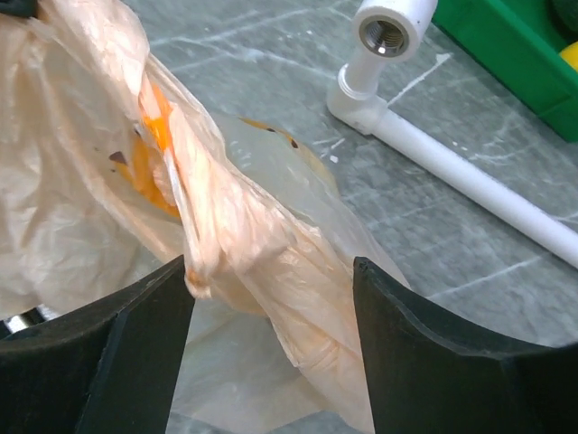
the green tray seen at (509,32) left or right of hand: right
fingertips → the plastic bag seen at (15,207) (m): 0.12
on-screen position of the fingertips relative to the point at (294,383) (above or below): above
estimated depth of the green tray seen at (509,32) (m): 0.34
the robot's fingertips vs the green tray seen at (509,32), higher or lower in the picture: lower
